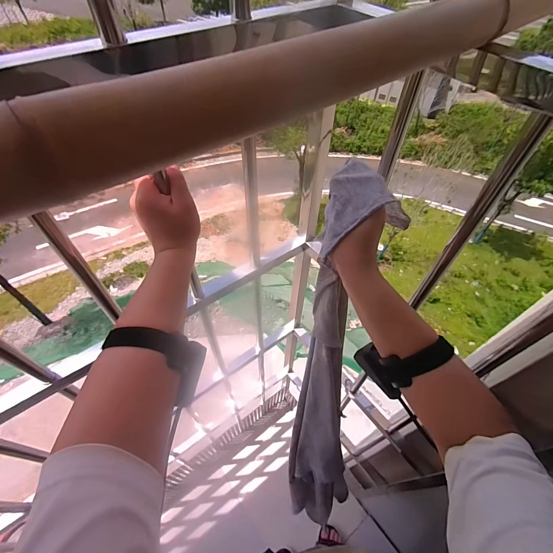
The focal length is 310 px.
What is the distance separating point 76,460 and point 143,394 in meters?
0.067

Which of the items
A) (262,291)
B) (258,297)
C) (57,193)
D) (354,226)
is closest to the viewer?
(57,193)

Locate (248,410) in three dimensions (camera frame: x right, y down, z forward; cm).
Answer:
(-11.6, 54.8, 125.5)

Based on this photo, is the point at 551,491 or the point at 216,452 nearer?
the point at 551,491

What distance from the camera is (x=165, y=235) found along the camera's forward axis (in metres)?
0.345

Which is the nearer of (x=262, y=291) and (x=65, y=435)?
(x=65, y=435)

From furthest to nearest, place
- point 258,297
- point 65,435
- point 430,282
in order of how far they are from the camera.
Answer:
1. point 258,297
2. point 430,282
3. point 65,435

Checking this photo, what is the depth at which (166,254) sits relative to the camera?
348 mm

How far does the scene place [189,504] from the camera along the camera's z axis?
127.3cm

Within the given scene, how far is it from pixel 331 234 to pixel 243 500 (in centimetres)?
138.2

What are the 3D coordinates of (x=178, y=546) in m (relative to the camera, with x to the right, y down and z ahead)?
(-0.383, 1.051, 1.195)

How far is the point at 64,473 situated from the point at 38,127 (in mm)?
210

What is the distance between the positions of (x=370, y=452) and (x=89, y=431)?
106.9cm

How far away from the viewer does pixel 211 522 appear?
1234 millimetres

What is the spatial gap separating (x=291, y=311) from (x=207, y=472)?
906mm

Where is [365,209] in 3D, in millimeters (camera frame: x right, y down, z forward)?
(96, -72, 333)

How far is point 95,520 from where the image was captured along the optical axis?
184mm

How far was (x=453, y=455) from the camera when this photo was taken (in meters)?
0.296

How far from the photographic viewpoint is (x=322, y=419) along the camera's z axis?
0.552 meters

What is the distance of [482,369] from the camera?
1.308ft

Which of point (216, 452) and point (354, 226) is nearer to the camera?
point (354, 226)

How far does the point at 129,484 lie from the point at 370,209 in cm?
31.5

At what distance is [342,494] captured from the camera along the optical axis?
2.383 ft
